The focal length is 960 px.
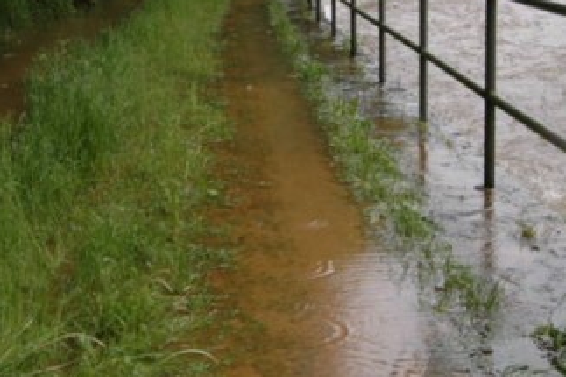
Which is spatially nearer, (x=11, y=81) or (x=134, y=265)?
(x=134, y=265)

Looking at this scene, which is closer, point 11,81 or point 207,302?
point 207,302

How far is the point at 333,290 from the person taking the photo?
4.35m

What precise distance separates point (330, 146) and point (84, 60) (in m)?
2.99

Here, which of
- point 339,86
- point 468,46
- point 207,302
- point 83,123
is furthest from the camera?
point 468,46

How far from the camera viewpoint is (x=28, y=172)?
541cm

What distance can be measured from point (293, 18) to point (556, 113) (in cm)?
775

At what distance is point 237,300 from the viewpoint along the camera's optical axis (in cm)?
423

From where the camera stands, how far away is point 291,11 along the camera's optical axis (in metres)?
16.7

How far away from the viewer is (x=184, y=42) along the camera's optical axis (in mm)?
11095

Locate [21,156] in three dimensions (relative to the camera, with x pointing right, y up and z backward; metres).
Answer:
(-1.52, 0.19, -5.65)

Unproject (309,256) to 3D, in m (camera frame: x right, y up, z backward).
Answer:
(0.13, -0.33, -4.80)

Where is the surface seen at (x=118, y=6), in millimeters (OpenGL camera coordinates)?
(-3045, 3371, -17579)

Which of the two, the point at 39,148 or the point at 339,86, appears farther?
the point at 339,86

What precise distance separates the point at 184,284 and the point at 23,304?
773mm

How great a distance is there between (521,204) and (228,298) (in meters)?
2.17

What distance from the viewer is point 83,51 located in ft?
31.4

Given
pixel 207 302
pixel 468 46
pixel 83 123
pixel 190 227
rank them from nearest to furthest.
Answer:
1. pixel 207 302
2. pixel 190 227
3. pixel 83 123
4. pixel 468 46

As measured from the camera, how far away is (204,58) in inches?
423

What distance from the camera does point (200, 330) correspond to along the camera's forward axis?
12.8ft

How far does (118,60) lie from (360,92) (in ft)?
7.53

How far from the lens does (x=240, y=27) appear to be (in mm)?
14498

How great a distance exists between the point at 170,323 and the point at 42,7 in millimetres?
12514
